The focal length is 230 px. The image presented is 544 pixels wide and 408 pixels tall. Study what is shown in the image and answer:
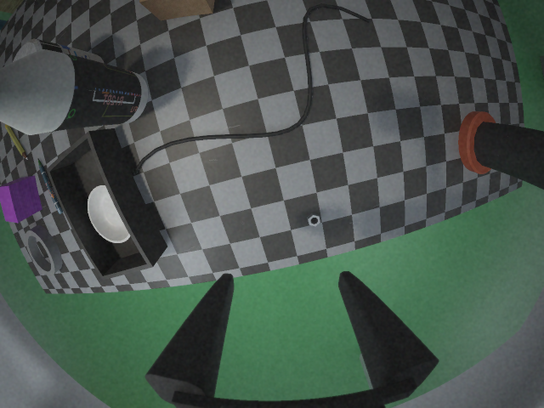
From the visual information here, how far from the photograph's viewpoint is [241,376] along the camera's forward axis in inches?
61.89

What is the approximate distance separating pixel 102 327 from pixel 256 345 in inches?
55.33

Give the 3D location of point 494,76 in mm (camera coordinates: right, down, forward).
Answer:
(346, -199, 186)

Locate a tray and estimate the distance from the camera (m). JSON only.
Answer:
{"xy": [125, 195], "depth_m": 0.214}

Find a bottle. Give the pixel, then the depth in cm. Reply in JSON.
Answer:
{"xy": [68, 93], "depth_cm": 9.5}

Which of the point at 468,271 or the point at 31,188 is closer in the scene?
the point at 31,188

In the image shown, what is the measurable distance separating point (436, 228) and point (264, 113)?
4.450 ft

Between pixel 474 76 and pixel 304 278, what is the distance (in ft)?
3.804

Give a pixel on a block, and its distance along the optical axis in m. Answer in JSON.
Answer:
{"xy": [23, 199], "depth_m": 0.202}

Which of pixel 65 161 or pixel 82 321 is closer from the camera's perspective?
pixel 65 161

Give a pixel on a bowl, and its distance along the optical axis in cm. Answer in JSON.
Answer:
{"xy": [105, 216], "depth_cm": 24.5}

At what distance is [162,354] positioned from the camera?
0.222 ft

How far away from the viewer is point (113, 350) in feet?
5.030

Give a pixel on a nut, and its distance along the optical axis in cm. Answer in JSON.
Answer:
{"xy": [315, 222], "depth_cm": 25.6}

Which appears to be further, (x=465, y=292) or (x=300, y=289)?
(x=465, y=292)

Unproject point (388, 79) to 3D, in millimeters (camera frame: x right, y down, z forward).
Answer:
(131, -140, 204)

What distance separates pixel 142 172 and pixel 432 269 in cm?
164.2

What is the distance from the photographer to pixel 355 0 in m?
0.170

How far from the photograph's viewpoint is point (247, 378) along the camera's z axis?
1590 mm

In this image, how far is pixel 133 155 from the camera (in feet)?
0.747

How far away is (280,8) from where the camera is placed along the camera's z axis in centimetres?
17.7

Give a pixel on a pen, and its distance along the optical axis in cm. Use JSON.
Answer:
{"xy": [49, 188], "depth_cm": 22.9}

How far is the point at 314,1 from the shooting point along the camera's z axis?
6.81 inches
